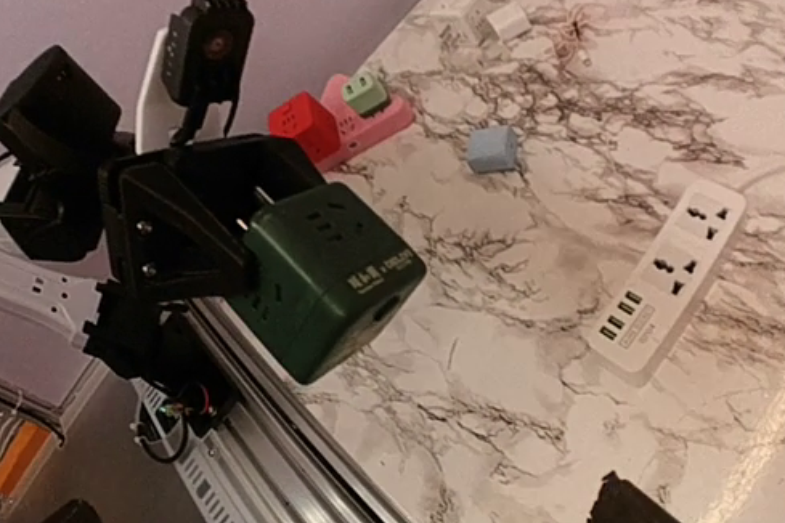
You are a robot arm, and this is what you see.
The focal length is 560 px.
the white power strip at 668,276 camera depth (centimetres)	34
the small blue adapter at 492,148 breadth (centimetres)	5
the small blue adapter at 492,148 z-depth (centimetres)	50
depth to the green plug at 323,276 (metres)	0.20
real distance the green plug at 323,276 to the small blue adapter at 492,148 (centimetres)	36
